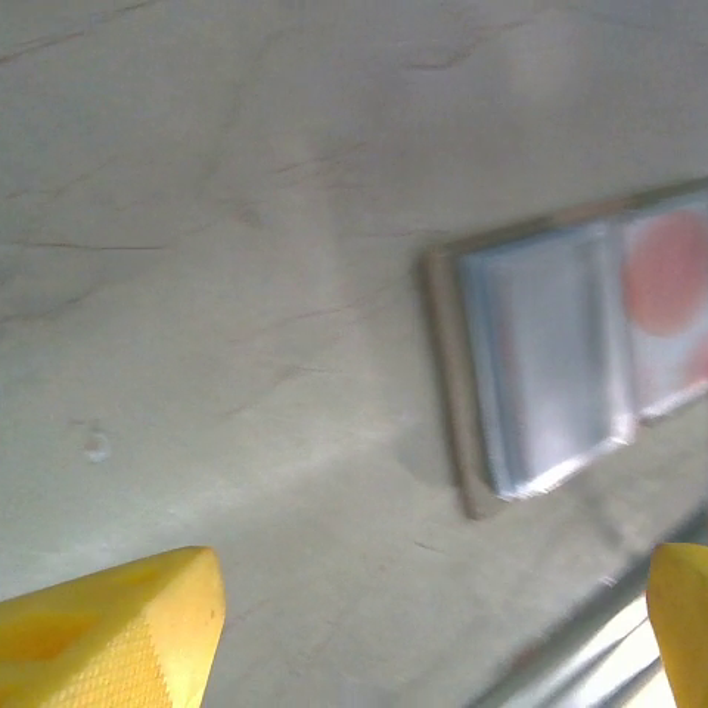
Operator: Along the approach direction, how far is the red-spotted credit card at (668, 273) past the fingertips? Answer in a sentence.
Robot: That'd be 0.167 meters.
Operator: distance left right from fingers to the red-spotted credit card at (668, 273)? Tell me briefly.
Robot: From here, 0.101 meters to the right.
